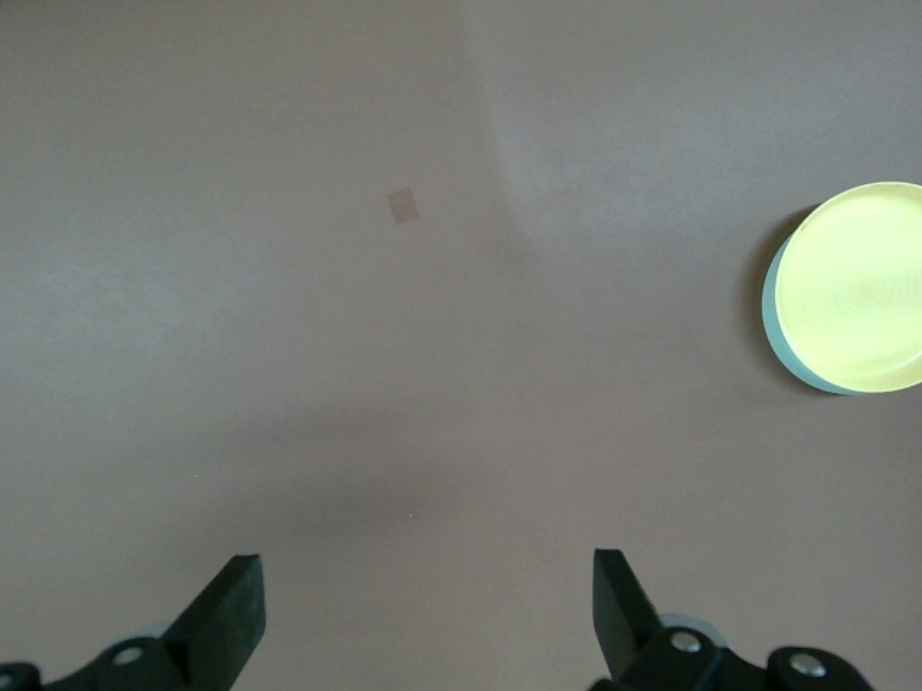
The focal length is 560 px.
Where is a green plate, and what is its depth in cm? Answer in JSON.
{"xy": [778, 328], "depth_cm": 51.0}
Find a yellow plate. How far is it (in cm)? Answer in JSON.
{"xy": [857, 290], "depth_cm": 51.9}
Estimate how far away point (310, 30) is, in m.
0.515
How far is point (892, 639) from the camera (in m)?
0.559
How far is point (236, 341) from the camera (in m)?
0.548
